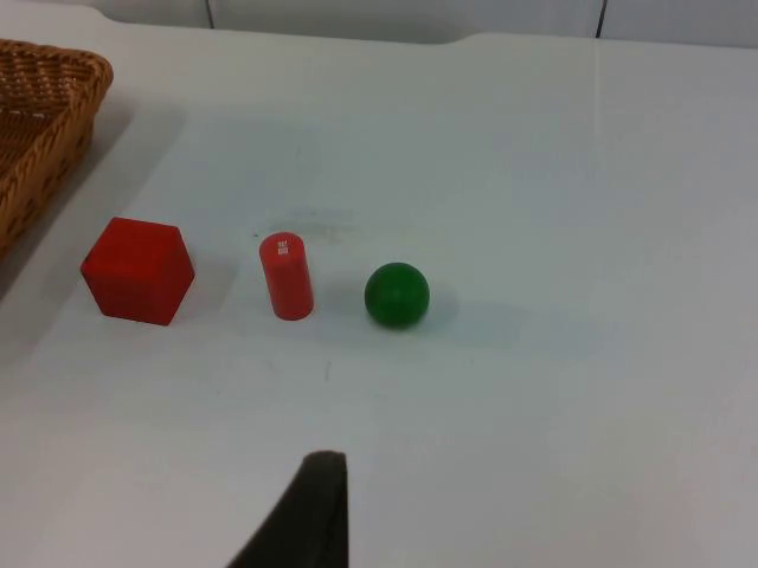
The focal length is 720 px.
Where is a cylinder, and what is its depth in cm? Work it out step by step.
Position in the image: (287, 276)
Endpoints: (265, 282), (309, 271)
Size in pixels = sqrt((309 - 265)^2 + (282 - 271)^2) = 45 px
Real size: about 2.9 cm
Distance from the camera = focal length * real size / size in pixels = 720 * 2.9 / 45 = 46.4 cm
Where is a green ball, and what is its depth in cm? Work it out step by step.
Position in the image: (396, 296)
Endpoints: (364, 296), (430, 296)
Size in pixels = 430 - 364 = 66 px
Real size: about 4.3 cm
Distance from the camera = focal length * real size / size in pixels = 720 * 4.3 / 66 = 46.9 cm
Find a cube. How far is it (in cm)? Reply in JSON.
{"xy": [139, 271], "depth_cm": 45.9}
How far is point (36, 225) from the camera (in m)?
0.551
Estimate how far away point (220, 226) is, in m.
0.549
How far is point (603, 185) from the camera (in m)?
0.572
